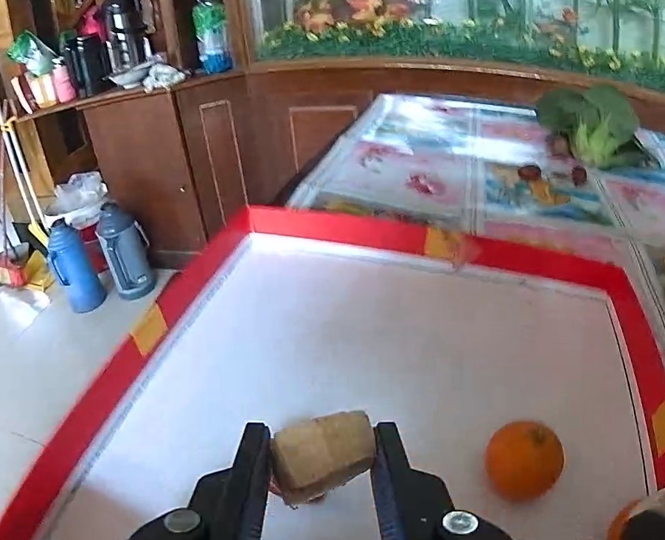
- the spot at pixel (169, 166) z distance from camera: 57.5in.
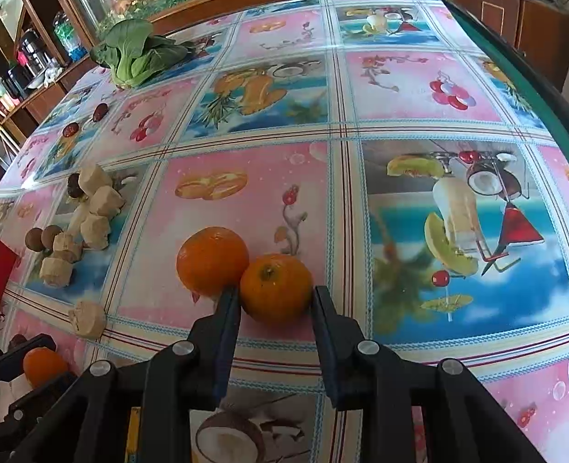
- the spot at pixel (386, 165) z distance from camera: 6.4in.
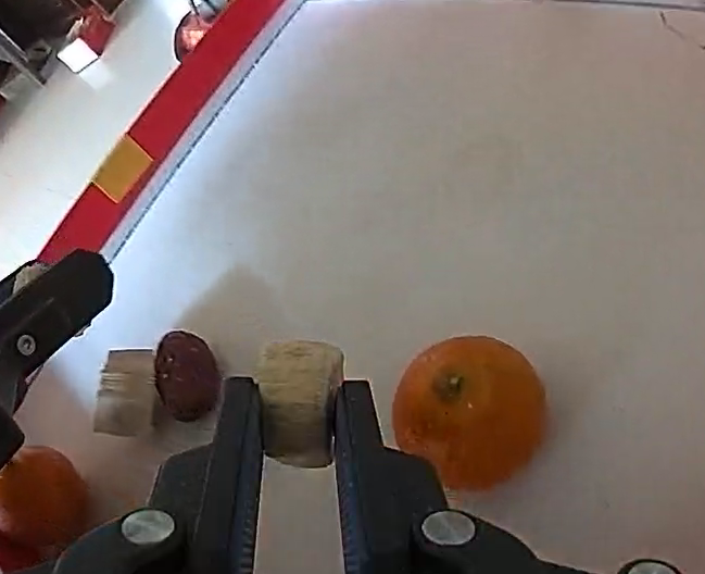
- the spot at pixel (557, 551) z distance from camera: 5.0in.
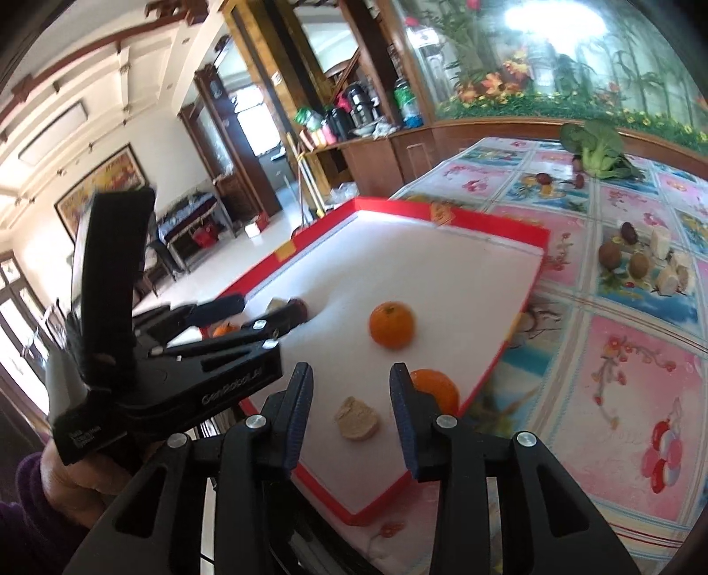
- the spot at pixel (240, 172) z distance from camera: 126.1in.
